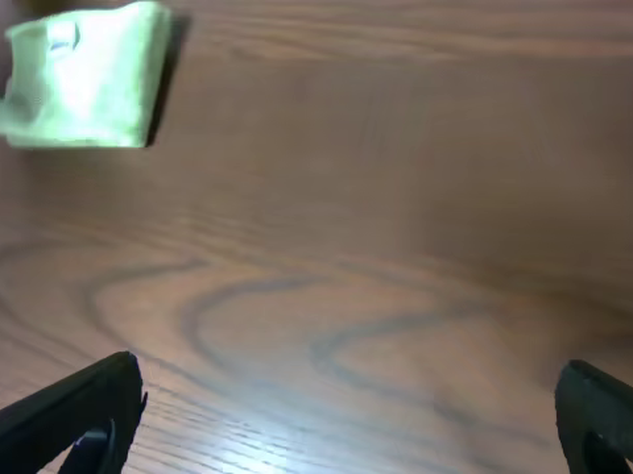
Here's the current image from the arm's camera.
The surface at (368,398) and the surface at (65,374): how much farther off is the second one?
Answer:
6.7 centimeters, approximately.
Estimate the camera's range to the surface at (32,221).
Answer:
I'd estimate 37.8 centimeters.
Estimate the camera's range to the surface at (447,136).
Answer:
Depth: 29.0 centimeters.
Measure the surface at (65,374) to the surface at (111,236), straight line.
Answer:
10.6 centimeters or so.
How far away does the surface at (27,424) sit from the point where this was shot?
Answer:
I'd estimate 6.6 centimeters.
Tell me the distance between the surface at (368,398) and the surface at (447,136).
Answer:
Around 18.0 centimeters, point to point.
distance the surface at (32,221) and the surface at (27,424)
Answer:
Roughly 37.2 centimeters.
